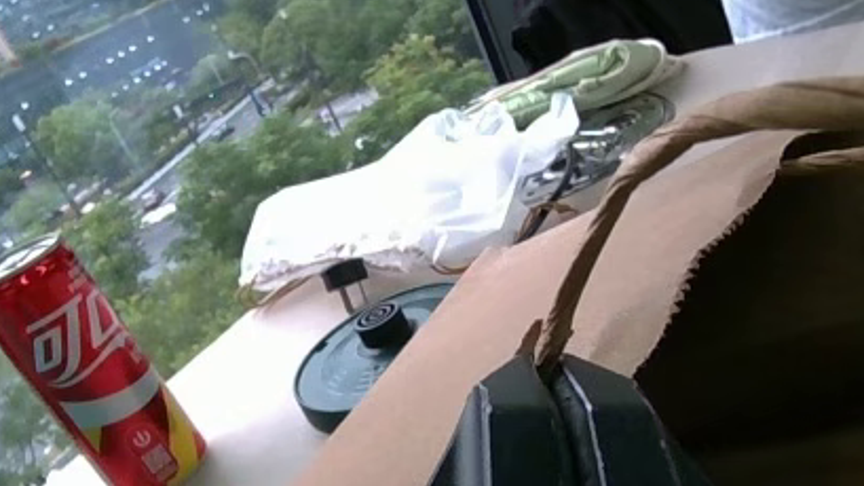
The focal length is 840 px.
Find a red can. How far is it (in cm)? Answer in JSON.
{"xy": [36, 301], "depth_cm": 41.7}
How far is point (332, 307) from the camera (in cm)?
59.6
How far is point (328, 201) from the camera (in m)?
0.612
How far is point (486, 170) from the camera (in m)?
0.564
